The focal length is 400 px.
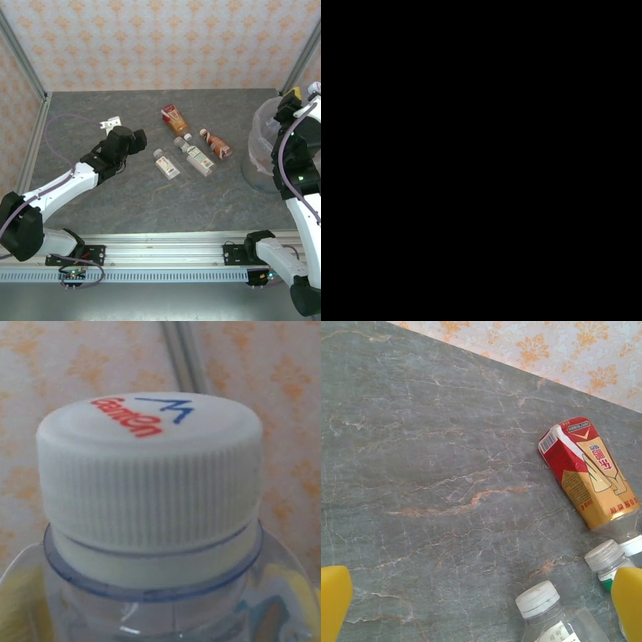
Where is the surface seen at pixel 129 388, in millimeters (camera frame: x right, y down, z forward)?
(-45, -136, 576)

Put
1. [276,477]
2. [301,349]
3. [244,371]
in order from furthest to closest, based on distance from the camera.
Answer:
[276,477] → [244,371] → [301,349]

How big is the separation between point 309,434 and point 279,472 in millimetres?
95

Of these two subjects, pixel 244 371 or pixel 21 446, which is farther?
pixel 21 446

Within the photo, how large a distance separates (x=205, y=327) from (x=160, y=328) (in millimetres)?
77

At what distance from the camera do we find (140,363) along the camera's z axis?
1.874 feet

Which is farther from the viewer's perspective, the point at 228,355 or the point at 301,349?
the point at 228,355

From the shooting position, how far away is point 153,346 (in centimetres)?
57.1

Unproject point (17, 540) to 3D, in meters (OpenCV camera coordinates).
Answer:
(-0.203, 0.082, 0.573)

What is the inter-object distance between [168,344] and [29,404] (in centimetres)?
21.4

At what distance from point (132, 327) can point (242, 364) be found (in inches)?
6.75

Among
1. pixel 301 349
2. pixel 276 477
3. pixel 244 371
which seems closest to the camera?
pixel 301 349

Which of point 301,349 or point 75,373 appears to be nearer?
point 301,349

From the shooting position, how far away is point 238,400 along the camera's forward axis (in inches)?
20.89

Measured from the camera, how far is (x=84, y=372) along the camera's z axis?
544mm

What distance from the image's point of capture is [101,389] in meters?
0.560

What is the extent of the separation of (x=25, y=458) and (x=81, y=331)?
18.8 centimetres

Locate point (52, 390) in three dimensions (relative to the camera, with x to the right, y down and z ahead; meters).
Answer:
(-0.146, -0.124, 0.535)

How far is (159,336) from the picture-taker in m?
0.569

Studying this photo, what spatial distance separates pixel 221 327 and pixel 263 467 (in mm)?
195

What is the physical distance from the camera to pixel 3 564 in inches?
22.63

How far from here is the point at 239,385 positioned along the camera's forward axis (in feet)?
1.680

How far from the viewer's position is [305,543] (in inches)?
21.28
